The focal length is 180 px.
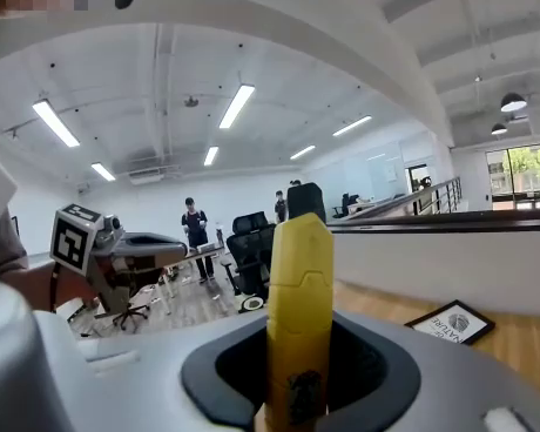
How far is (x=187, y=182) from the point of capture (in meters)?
5.779

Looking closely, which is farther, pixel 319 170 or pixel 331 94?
pixel 319 170

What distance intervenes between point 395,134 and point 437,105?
1.431 m

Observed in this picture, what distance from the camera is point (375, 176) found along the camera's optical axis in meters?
4.606

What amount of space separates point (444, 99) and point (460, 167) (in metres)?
2.436

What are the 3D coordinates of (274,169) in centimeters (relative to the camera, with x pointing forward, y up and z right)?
(667.8, 175.6, 12.7)

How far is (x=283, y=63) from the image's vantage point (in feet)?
8.828

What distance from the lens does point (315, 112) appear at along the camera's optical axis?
4.610m

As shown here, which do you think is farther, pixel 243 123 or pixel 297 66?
pixel 243 123

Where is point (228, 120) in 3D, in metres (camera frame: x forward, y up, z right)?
(2.934, 1.644, -0.763)

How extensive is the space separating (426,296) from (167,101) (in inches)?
159.25

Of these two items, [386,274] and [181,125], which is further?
[181,125]

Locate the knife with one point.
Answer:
(299, 317)

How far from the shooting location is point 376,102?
3854 millimetres

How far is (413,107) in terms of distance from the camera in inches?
68.16

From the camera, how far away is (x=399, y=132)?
12.869 feet

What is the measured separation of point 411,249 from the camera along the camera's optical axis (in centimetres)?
43.6

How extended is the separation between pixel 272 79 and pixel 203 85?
4.320 ft
